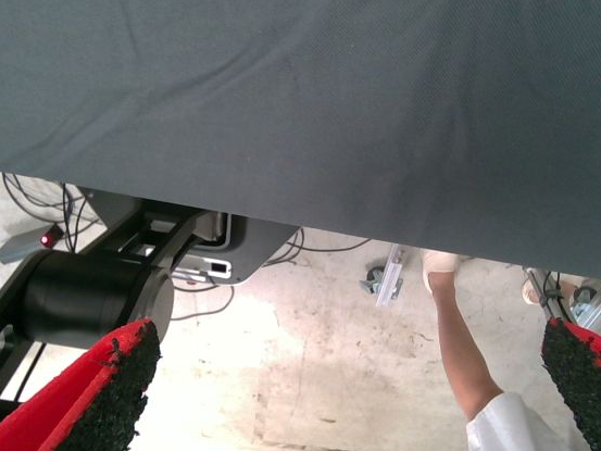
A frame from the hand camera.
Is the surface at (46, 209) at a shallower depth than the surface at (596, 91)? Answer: no
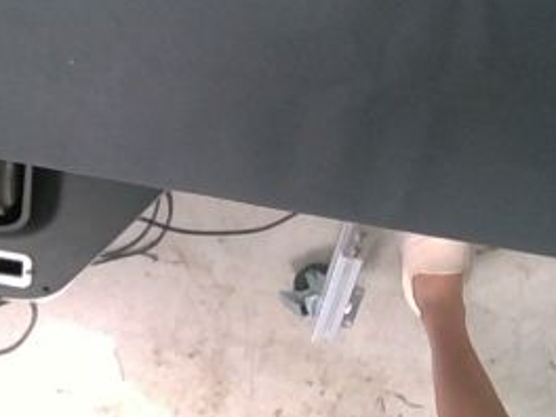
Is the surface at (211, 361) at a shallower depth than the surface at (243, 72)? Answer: no
